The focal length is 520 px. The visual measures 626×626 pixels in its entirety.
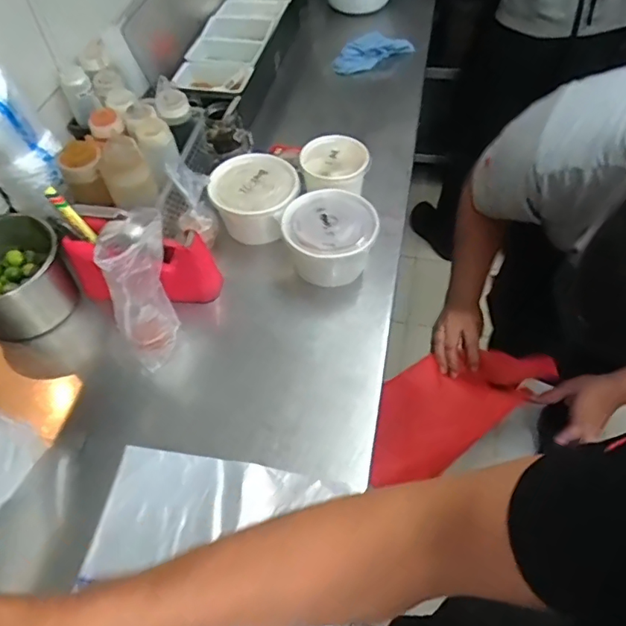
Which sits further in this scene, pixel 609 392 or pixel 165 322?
pixel 609 392

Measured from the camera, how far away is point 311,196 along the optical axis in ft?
2.476

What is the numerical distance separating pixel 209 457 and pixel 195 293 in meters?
0.238

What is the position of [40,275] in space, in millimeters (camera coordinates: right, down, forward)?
(-379, -52, 719)

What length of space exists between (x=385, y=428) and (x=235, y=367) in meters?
0.233

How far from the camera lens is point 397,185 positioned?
905 mm

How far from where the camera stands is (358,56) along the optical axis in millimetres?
1115

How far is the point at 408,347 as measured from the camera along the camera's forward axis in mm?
1651

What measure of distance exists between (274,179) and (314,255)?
0.531ft

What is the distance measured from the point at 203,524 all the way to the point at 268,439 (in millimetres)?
121

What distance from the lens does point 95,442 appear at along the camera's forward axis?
0.648 metres

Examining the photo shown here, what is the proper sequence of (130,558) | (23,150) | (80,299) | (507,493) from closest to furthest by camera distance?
(507,493)
(130,558)
(23,150)
(80,299)

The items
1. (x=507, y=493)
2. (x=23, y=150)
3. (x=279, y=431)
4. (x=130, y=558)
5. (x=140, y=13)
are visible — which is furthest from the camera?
(x=140, y=13)

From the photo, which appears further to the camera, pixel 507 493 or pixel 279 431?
pixel 279 431

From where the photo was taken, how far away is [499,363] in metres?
0.807

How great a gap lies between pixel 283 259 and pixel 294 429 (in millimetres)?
295

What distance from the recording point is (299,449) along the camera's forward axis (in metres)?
0.623

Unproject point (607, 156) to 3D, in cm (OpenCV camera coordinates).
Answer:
(32.4, -17.2, 56.8)

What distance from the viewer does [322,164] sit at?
82.9 cm

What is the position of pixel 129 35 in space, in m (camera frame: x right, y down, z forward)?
(-0.313, -0.473, 0.879)

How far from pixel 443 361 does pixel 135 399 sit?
0.450 metres

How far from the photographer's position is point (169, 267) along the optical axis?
0.716 meters

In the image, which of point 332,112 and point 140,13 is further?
point 332,112
